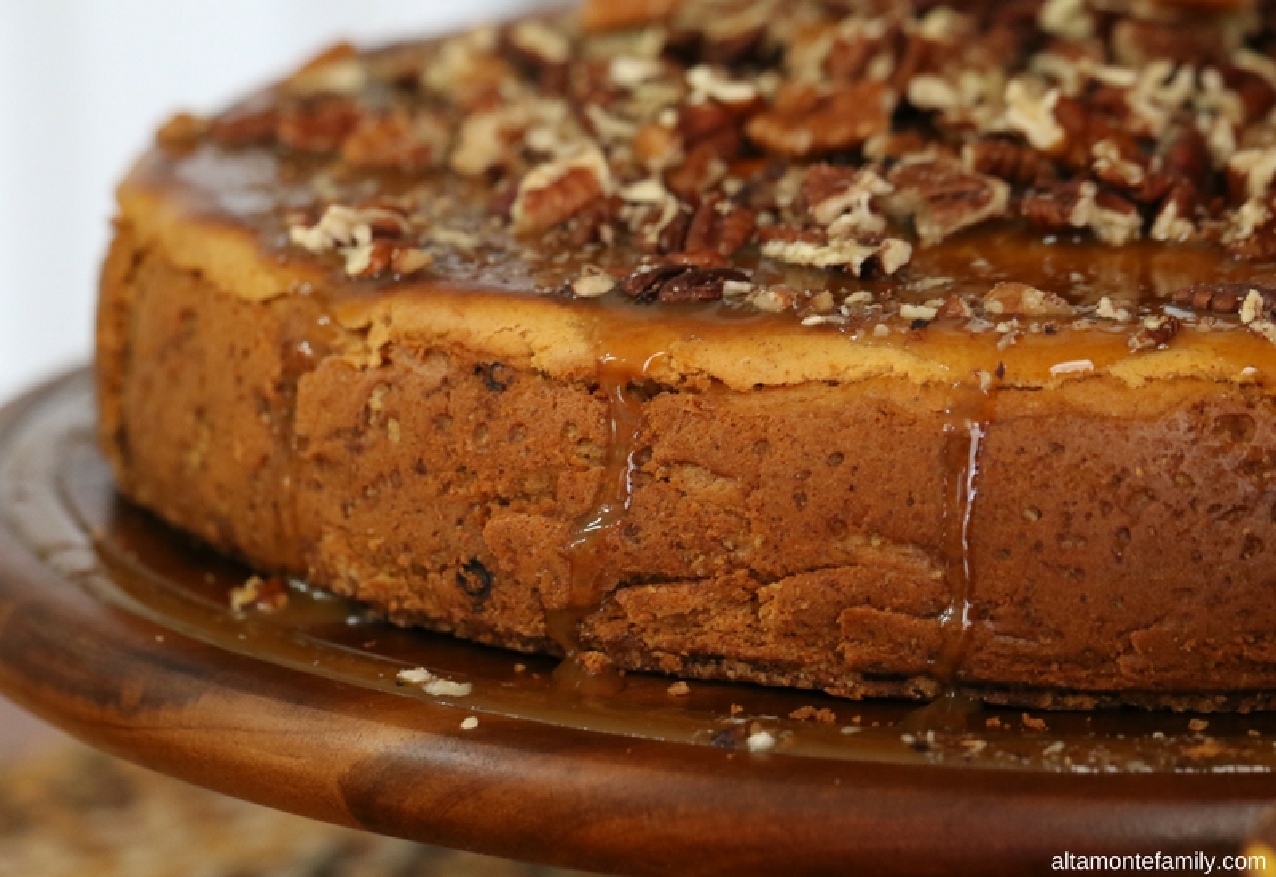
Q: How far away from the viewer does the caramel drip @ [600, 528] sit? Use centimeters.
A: 30.6 cm
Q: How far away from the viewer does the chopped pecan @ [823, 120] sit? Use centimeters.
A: 35.8 cm
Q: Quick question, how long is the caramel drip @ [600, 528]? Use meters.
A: 0.043 m
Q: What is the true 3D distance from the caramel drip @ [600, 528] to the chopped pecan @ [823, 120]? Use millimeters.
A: 85 mm
